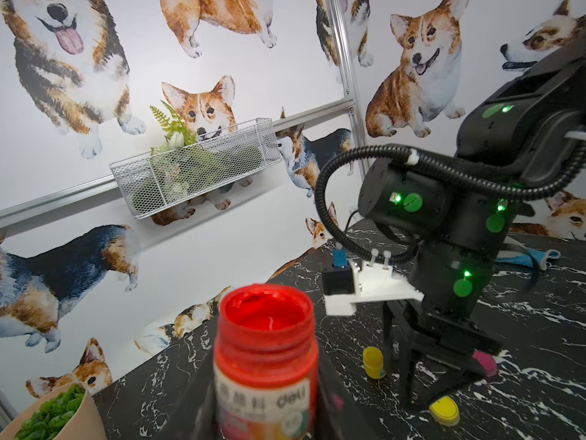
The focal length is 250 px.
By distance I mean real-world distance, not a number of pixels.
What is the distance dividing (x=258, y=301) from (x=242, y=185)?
2.320ft

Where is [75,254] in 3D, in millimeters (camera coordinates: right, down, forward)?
(-505, 75, 529)

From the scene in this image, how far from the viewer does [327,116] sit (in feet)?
2.997

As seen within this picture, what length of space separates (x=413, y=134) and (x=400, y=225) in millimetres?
740

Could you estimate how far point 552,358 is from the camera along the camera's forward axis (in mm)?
397

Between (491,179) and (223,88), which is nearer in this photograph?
(491,179)

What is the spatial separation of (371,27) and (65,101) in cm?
88.9

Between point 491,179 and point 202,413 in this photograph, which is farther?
point 491,179

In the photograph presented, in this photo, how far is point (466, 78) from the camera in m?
0.698

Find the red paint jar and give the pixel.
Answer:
(266, 344)

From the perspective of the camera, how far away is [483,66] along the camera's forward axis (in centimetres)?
66.5

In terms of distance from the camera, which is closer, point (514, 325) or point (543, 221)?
point (514, 325)

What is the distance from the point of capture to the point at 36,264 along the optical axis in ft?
1.602

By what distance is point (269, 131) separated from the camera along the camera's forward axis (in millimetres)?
688

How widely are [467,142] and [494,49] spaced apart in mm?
593

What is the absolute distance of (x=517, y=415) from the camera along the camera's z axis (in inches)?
13.63

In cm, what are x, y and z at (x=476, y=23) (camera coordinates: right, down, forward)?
(44.1, -44.7, 64.3)

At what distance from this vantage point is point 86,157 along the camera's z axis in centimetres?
53.2
